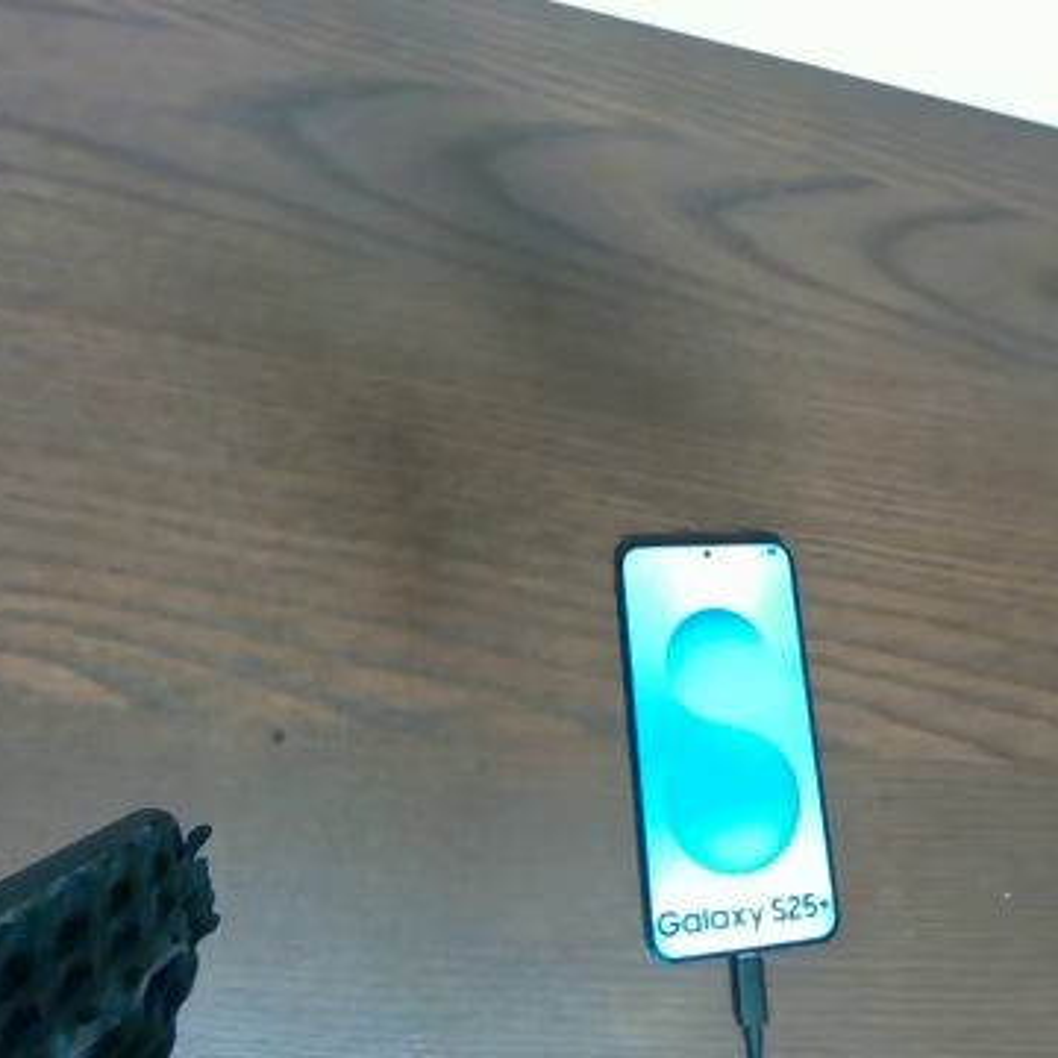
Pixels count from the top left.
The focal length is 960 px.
Q1. the phone, width
[cm] Return JSON.
A1. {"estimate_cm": 7.4}

Q2. Tell me how far into the scene the phone sits, measured from the camera. [cm] Return JSON.
A2. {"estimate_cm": 37.4}

Q3. How long is the phone at its longest point? [cm] Return JSON.
A3. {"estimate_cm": 15.6}

